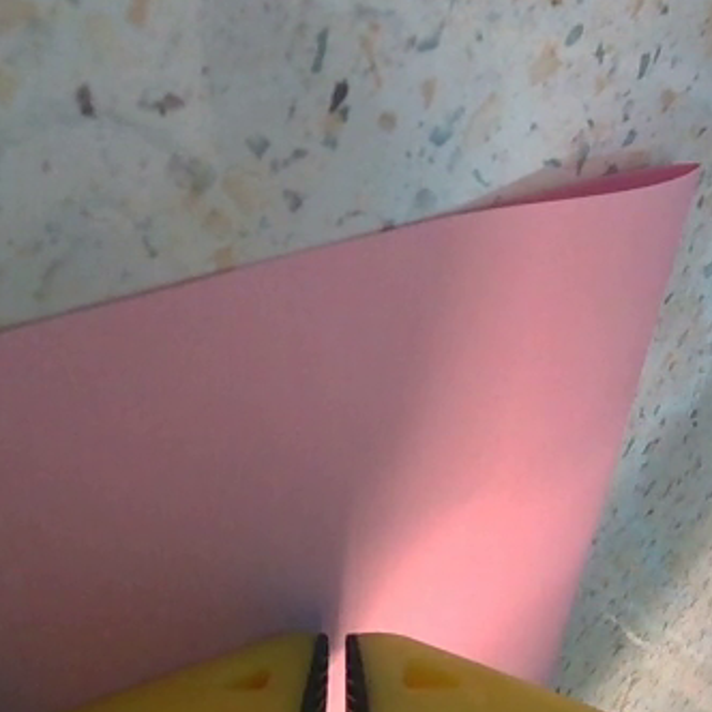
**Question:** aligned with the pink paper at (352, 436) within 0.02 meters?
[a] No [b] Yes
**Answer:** a

